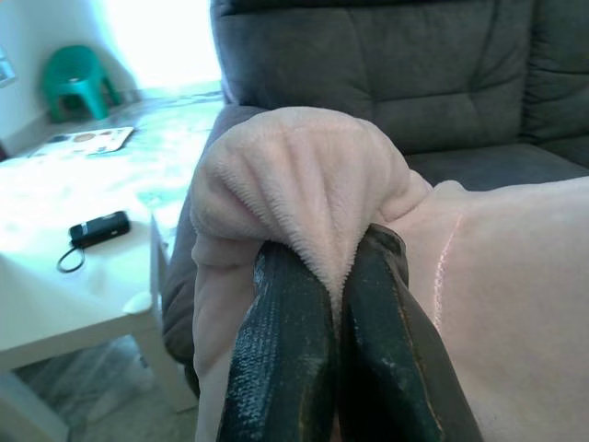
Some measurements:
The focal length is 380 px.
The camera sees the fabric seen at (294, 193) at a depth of 0.074 meters.
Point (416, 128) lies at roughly 0.814 meters from the camera.
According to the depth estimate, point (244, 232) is 0.084 meters from the camera.
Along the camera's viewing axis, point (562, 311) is 0.091 meters out.
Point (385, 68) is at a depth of 0.785 meters.
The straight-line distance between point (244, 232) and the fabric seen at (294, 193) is 0.017 meters.
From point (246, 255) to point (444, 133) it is 0.828 meters.
